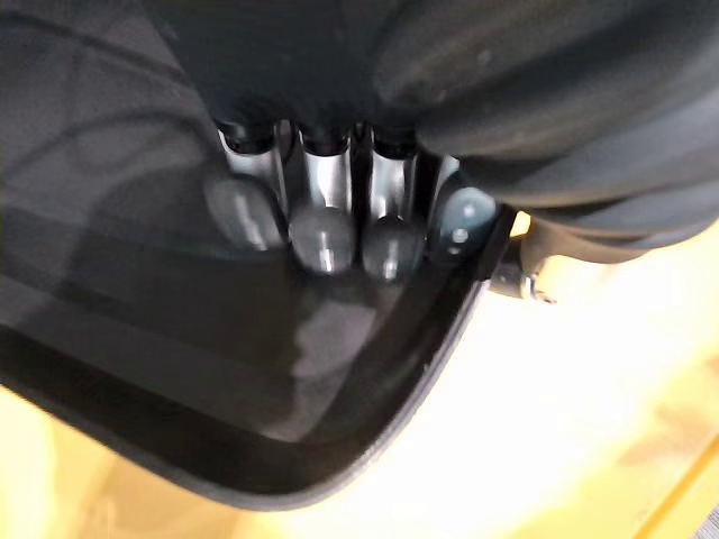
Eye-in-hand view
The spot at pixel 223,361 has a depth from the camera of 114 mm.
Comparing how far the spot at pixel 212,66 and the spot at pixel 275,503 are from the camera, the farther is the spot at pixel 275,503.
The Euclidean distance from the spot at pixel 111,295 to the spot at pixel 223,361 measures 48 mm.
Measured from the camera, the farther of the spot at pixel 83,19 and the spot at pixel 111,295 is the spot at pixel 83,19.
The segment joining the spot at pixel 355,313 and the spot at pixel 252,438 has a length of 50 mm.
